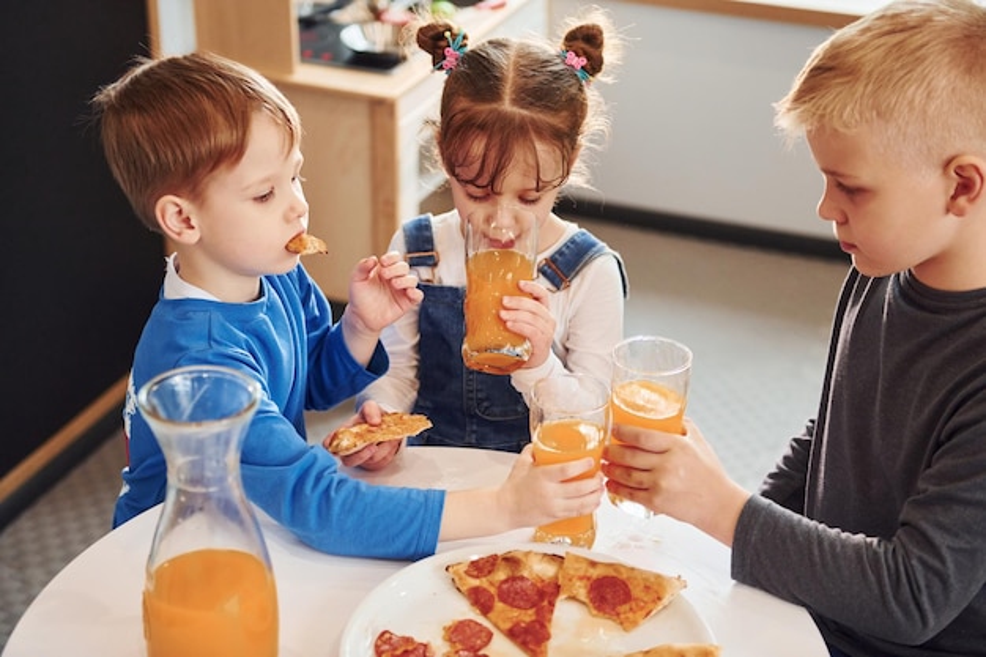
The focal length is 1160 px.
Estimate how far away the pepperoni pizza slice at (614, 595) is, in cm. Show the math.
Edges: (561, 565), (679, 594)
Real span ≈ 13.7 cm
Apparent span = sqrt((679 - 561)^2 + (594 - 565)^2) = 122 px
Distance = focal length * real span / apparent span = 1160 * 13.7 / 122 = 130.3 cm
